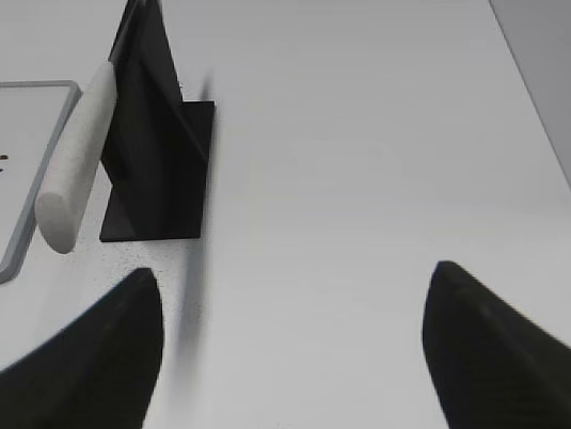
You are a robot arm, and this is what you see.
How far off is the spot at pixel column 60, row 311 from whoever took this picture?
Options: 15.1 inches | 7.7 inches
15.1 inches
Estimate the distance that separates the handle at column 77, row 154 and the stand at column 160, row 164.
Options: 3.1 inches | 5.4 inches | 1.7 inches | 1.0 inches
5.4 inches
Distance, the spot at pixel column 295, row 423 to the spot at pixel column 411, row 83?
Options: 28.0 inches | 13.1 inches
13.1 inches
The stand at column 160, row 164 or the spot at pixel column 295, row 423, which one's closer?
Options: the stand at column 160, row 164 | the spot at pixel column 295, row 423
the spot at pixel column 295, row 423
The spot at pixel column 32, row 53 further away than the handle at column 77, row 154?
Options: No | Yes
Yes
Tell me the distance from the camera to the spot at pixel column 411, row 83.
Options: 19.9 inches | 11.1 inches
19.9 inches
